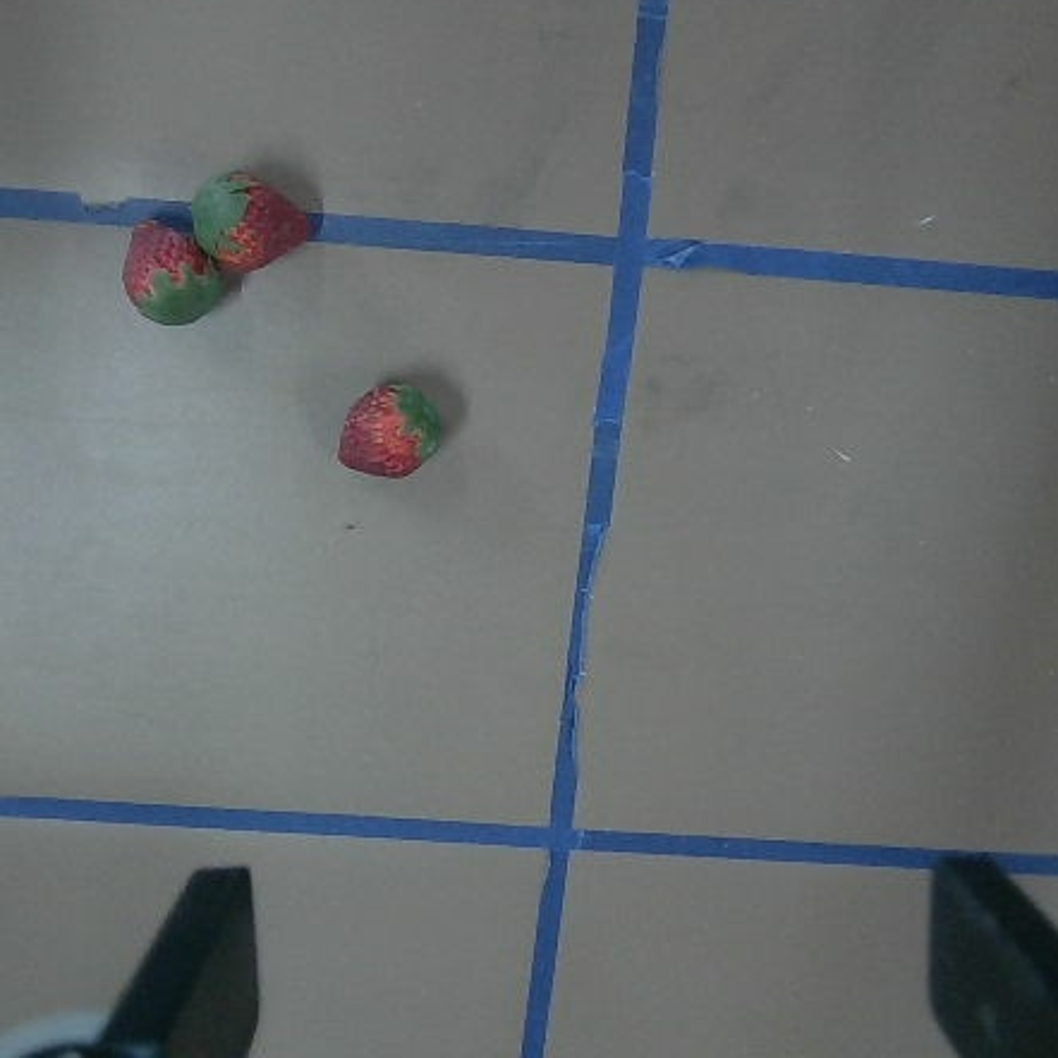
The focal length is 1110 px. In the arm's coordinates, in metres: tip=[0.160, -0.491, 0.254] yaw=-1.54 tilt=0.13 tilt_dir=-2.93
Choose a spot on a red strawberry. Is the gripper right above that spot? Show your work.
Red strawberry: pixel (388, 436)
Spot straight below the gripper: (522, 483)
Offset right in the image ≈ -0.046 m
Offset up in the image ≈ 0.024 m
Image right, in the arm's axes = (cos(yaw), sin(yaw)) = (cos(-1.54), sin(-1.54)) = (0.031, -1.000)
Image up, in the arm's axes = (-sin(yaw), cos(yaw)) = (1.000, 0.031)
Move = offset right * image right + offset up * image up = -0.046 * (0.031, -1.000) + 0.024 * (1.000, 0.031) = (0.023, 0.047) m
Goal = tip + move = (0.160, -0.491) + (0.023, 0.047) = (0.183, -0.444) m
Length of the move = sqrt(0.023^2 + 0.047^2) = 0.052 m
Lined up (within 0.02 m)? 0.052 >= 0.02, so no
